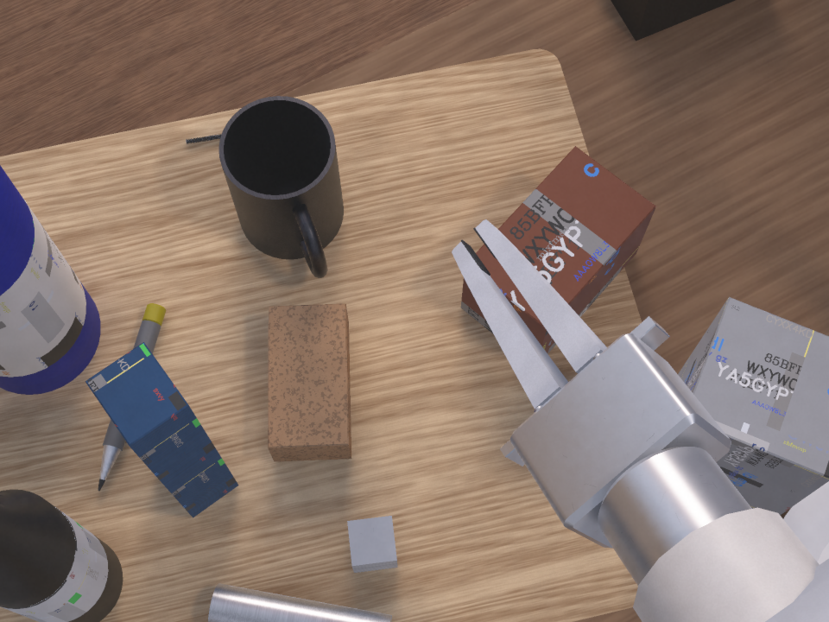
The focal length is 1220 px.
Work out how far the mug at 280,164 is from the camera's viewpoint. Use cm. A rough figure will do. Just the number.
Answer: 87
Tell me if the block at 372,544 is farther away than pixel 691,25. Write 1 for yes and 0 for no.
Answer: 0
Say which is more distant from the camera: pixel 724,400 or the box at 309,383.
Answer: box at 309,383
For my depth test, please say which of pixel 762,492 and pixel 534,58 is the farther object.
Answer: pixel 534,58
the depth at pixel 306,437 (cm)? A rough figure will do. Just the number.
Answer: 77
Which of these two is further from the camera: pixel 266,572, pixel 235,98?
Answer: pixel 235,98
